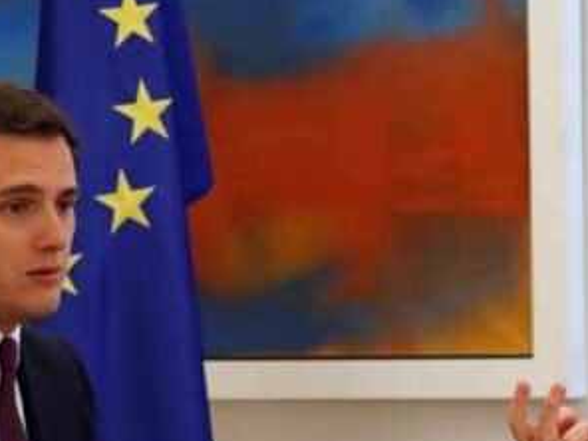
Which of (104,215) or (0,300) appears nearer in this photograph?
(0,300)

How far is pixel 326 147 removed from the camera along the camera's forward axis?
4423 mm

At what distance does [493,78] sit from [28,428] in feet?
5.06

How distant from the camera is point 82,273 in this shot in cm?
399

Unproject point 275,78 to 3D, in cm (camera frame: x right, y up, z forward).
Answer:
(-4, 28, 446)

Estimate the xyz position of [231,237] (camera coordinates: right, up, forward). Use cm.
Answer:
(-12, -3, 448)

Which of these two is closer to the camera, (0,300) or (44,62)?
(0,300)

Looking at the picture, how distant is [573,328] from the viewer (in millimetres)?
4239

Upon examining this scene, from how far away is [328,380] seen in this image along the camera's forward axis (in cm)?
440

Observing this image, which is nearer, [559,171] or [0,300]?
[0,300]

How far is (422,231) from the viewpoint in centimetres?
435

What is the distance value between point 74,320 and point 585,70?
111cm

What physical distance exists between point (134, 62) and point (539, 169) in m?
0.79

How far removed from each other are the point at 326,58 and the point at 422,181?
313 millimetres

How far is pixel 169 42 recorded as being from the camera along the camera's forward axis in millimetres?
4091

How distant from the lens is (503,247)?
14.1ft

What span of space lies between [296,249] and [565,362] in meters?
0.59

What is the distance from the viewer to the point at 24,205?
3011mm

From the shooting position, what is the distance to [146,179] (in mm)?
4022

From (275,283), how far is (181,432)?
1.81ft

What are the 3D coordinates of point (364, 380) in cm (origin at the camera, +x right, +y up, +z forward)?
(14, -31, 438)
